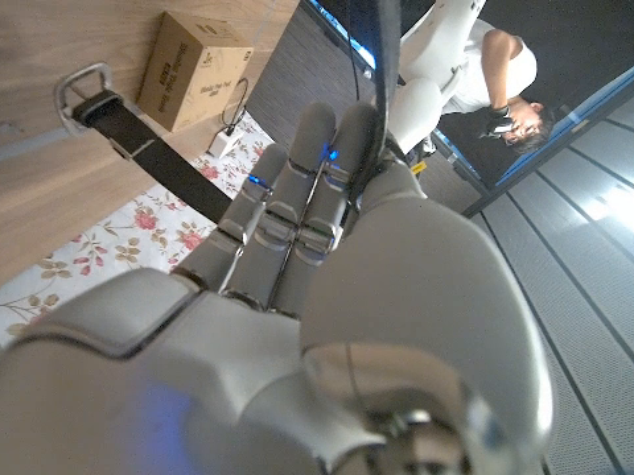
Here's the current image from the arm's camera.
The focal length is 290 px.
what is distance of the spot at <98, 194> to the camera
Roughly 53.3 cm.
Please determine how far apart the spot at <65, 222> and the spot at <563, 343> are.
Roughly 166.9 cm.
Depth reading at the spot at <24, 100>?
Roughly 29.2 cm.
